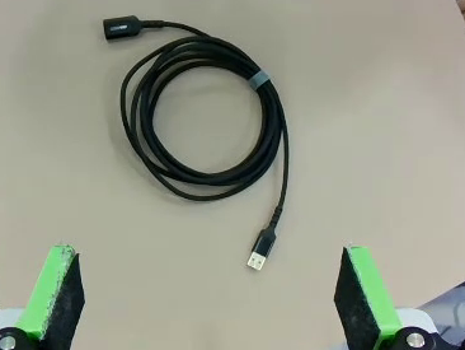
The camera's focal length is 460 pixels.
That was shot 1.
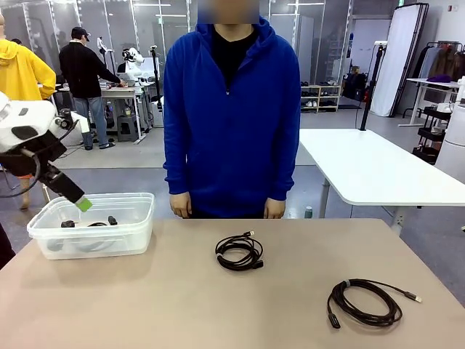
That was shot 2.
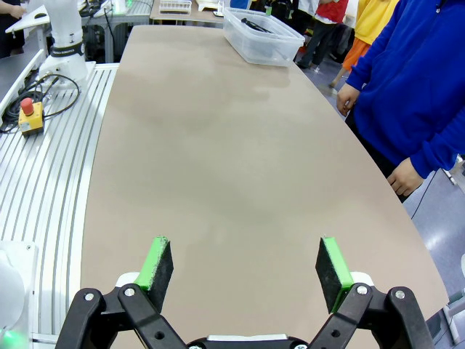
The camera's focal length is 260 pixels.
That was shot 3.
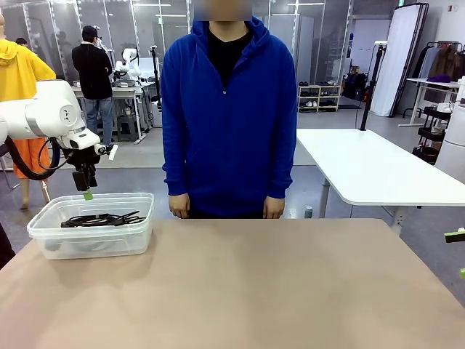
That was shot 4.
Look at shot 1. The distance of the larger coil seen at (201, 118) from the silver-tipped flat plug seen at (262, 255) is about 12.9 cm.
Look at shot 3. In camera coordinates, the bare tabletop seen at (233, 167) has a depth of 46.4 cm.
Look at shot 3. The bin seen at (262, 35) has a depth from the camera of 70.7 cm.
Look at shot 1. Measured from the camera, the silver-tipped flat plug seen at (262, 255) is 39.0 cm away.
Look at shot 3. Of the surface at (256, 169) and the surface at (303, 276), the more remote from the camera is the surface at (256, 169).
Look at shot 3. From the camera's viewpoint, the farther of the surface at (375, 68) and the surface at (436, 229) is the surface at (436, 229).
